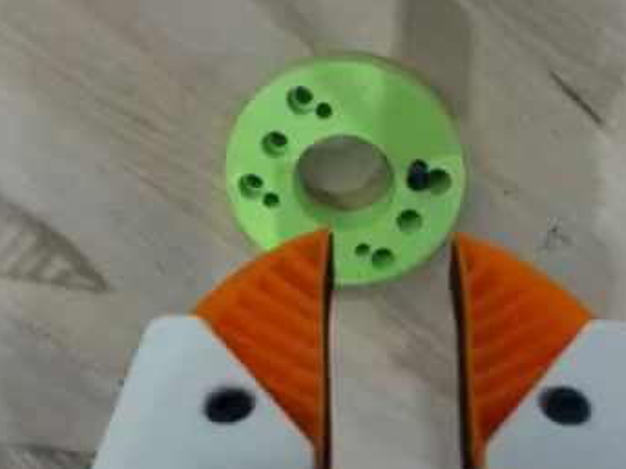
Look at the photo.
<question>Can you tell how far point [479, 292] is from the camera, in cm? No need to be exact. Digits only.</question>
<answer>15</answer>
<question>What's the z-distance of point [446, 83] from the camera, in cm? No need to be exact. Digits only.</question>
<answer>24</answer>
<question>how far away is point [323, 22] from the camera in this shot
In cm, please. No need to be exact. Digits only.</question>
<answer>24</answer>
<question>Estimate the distance between the camera and point [552, 309]. In cm, please. No need to be exact. Digits only.</question>
<answer>14</answer>
<question>What distance is there between point [446, 83] and point [479, 292], in cm? No need to be exact. Digits only.</question>
<answer>12</answer>
<question>From this vantage point, how far off is point [256, 4], in cm? No need to be exact. Digits only.</question>
<answer>24</answer>
